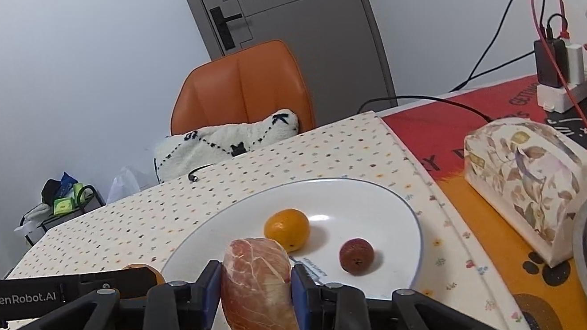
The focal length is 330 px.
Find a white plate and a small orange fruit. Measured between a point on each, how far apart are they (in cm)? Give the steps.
White plate: at (344, 208), depth ~ 28.7 cm
Small orange fruit: at (289, 229), depth ~ 27.4 cm
Offset across the image ~ 5.2 cm
Depth offset = 28.7 - 27.4 = 1.3 cm
Distance = sqrt(offset across the image**2 + depth offset**2) = sqrt(5.2**2 + 1.3**2) = 5.4 cm
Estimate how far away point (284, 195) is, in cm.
32.4
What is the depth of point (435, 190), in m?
0.286
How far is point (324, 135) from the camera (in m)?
0.514
